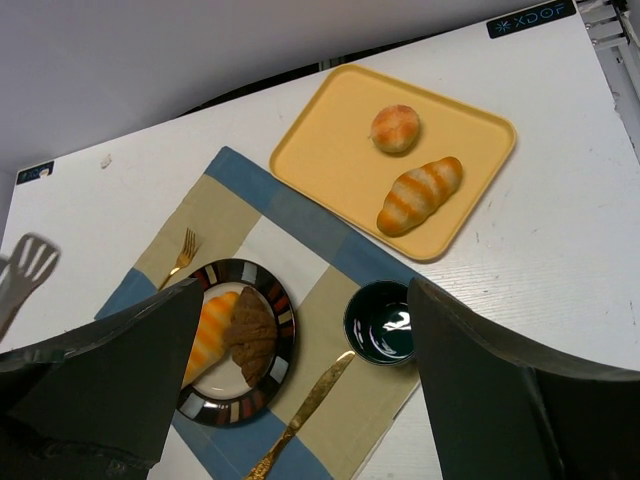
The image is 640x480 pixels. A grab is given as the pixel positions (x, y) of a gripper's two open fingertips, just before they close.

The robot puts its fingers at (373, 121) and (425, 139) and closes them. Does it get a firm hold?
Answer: Yes

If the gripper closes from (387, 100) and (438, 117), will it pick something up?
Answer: No

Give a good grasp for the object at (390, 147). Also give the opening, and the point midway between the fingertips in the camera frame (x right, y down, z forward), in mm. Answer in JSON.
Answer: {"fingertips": [[366, 144], [428, 122]], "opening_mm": 90, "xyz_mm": [107, -158, 551]}

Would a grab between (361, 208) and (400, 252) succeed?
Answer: No

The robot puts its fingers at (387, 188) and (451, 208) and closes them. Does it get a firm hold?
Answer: Yes

